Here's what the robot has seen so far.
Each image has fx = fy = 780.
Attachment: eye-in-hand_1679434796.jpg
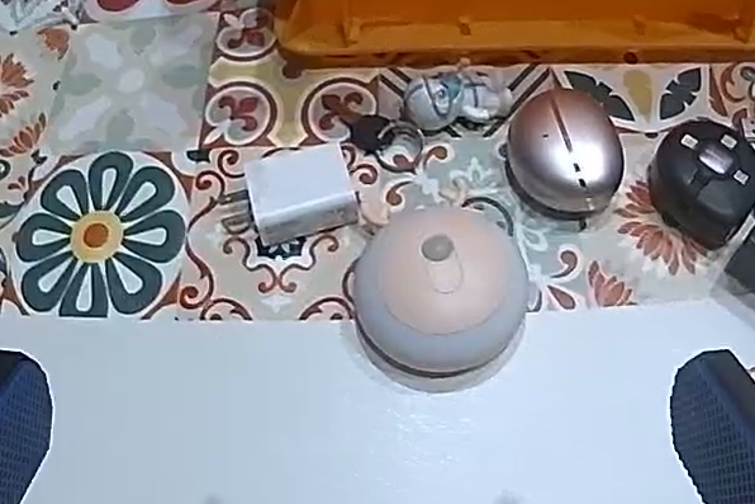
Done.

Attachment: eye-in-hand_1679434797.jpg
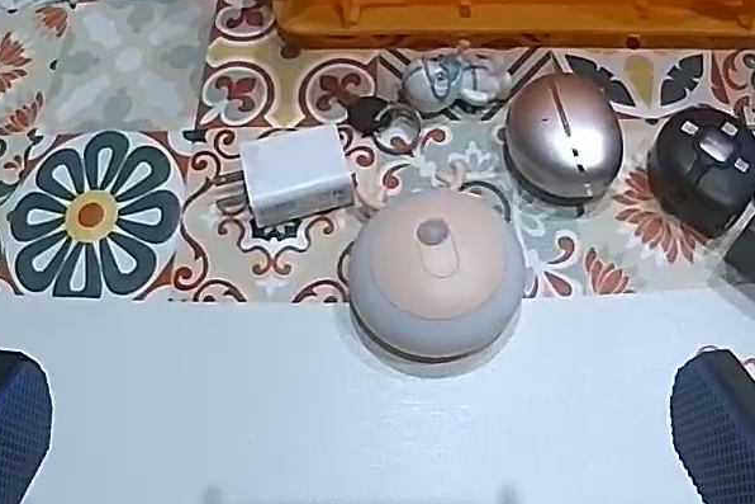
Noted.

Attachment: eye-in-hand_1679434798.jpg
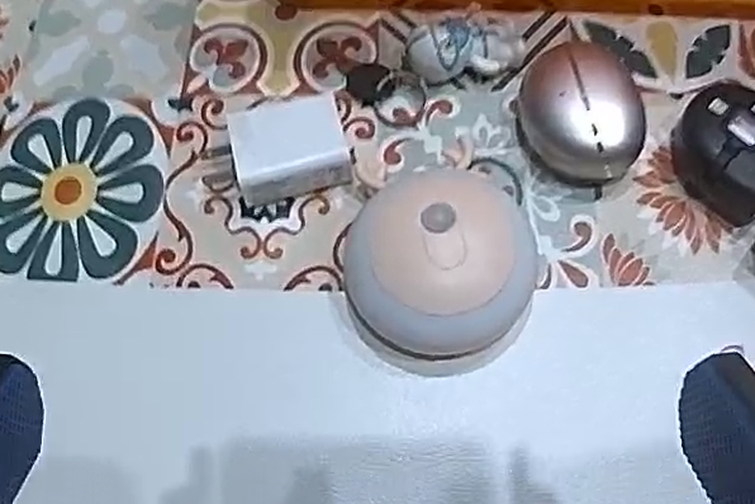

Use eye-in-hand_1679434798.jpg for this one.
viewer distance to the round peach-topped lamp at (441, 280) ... 27cm
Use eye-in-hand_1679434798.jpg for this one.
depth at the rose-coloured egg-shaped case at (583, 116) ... 30cm
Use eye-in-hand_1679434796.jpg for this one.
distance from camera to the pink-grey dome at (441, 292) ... 30cm
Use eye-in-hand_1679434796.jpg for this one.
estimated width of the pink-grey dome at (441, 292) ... 7cm
